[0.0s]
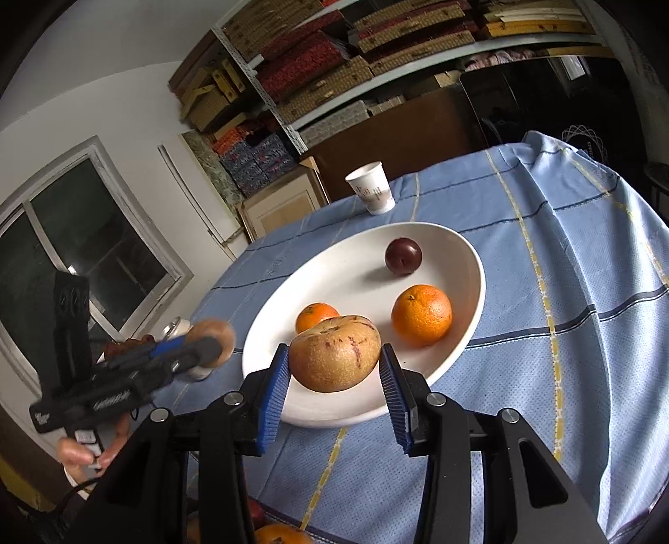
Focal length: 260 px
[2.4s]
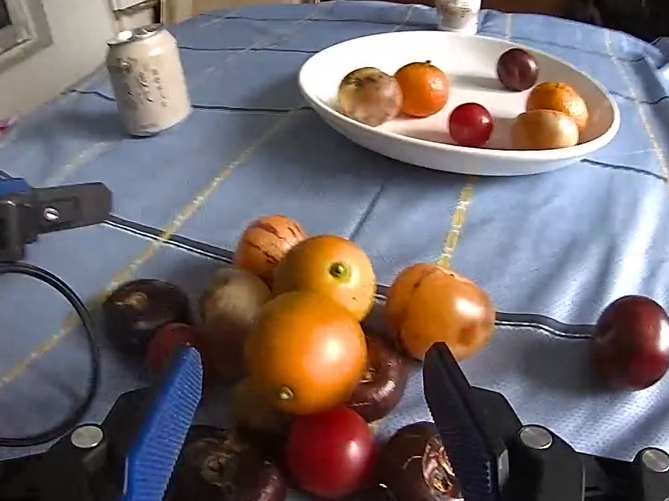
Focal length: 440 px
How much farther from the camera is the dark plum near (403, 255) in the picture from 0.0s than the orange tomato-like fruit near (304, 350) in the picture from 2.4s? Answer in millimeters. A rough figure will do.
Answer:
143
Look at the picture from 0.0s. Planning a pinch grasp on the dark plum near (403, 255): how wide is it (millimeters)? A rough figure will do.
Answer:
41
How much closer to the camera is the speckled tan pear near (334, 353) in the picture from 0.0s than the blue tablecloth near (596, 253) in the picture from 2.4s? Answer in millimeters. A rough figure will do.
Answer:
103
